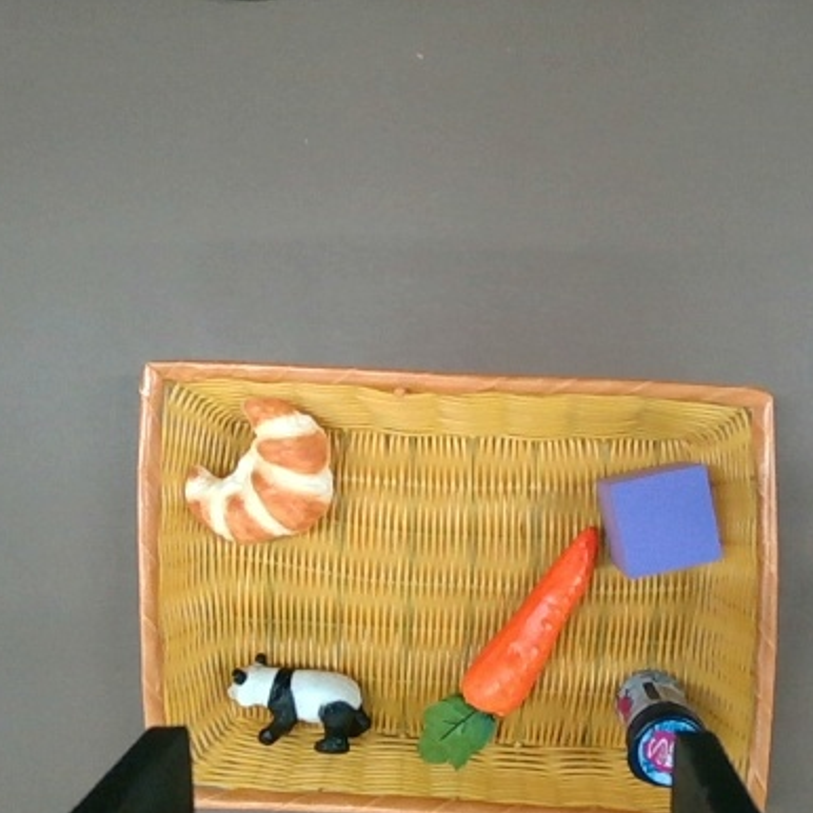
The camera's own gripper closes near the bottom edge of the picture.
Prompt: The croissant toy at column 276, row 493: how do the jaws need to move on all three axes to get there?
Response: 12 cm left, 2 cm up, 36 cm forward.

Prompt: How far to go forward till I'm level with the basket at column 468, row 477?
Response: 41 cm.

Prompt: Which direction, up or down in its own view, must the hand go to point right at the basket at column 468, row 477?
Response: Up.

